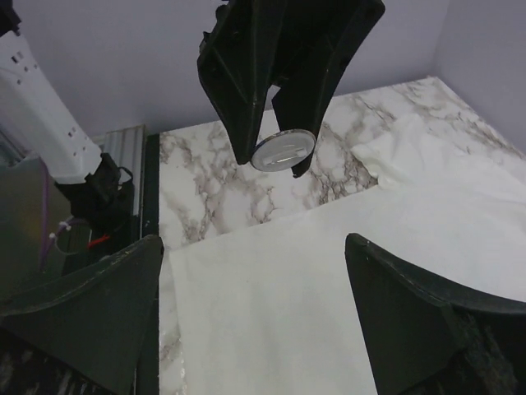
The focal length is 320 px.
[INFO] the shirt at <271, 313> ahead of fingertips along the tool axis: 0.09 metres
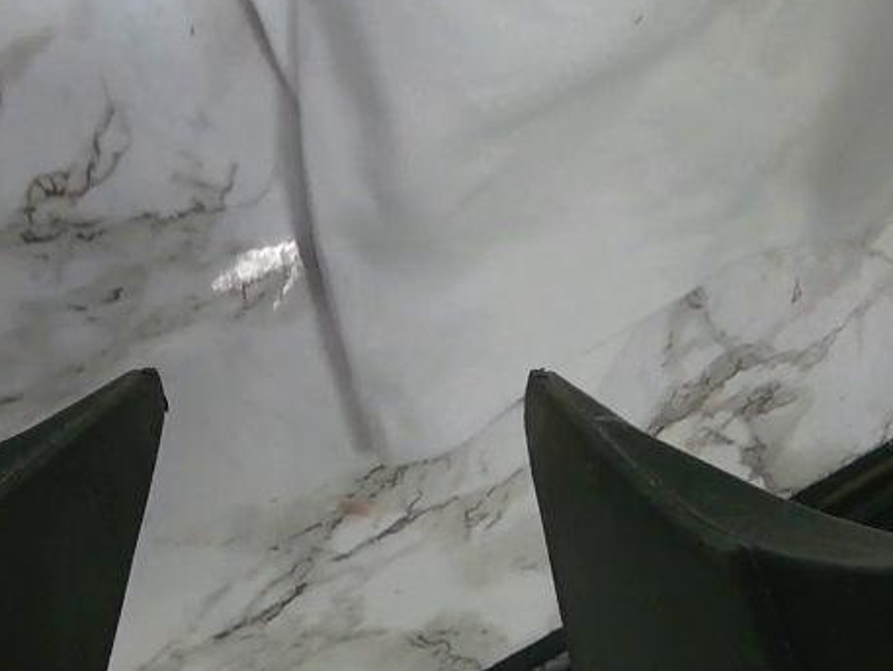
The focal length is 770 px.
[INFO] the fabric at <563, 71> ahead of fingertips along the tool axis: 0.12 metres
